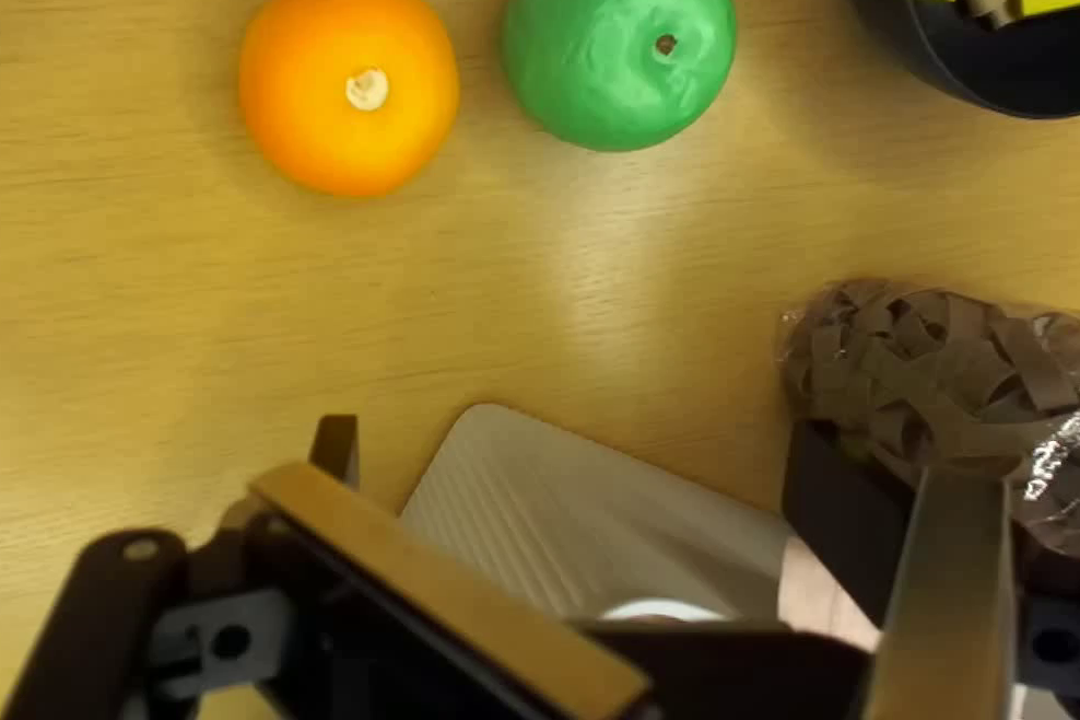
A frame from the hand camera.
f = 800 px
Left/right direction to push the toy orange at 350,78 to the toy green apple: right.
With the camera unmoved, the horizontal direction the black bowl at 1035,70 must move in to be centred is left.
